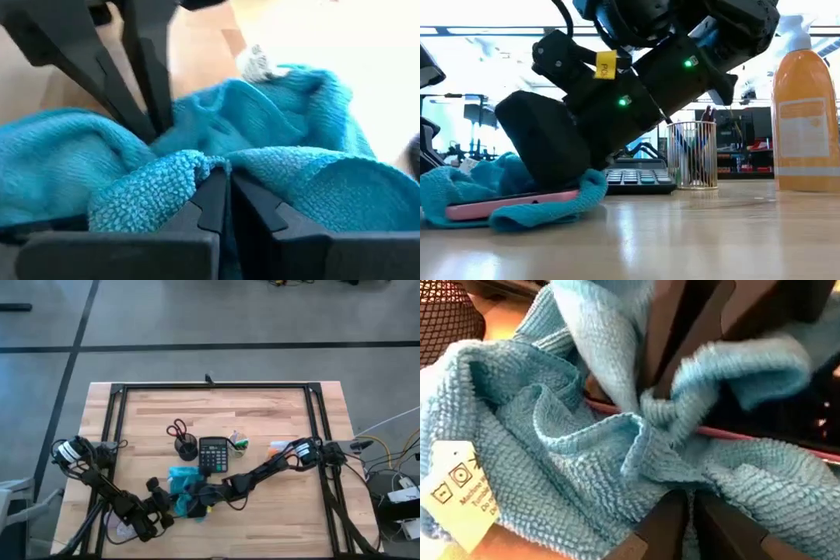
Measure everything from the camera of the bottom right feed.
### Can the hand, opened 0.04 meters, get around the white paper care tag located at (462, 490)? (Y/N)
Y.

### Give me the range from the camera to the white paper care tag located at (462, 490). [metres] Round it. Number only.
0.10

